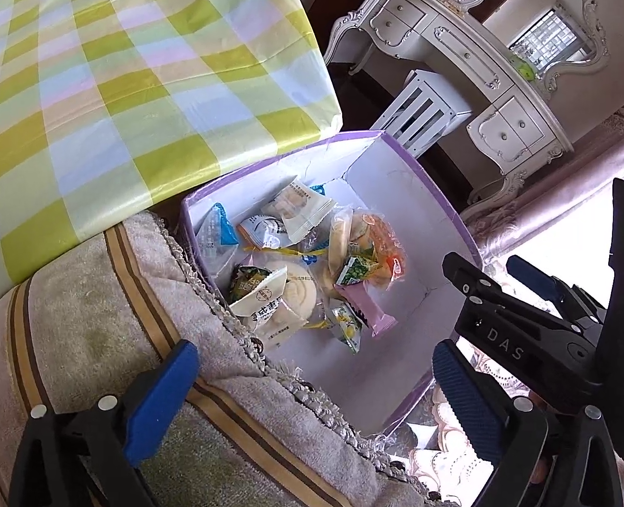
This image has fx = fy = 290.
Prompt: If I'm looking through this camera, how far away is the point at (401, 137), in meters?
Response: Approximately 1.119 meters.

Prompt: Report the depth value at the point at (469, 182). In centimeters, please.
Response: Estimated at 158.9 centimeters.

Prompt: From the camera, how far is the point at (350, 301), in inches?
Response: 12.8 inches from the camera.

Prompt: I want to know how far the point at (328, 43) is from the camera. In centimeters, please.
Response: 121.5 centimeters from the camera.

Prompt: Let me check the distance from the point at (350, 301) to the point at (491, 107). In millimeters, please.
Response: 1148 millimeters or so.

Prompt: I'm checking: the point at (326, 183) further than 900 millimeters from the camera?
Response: no

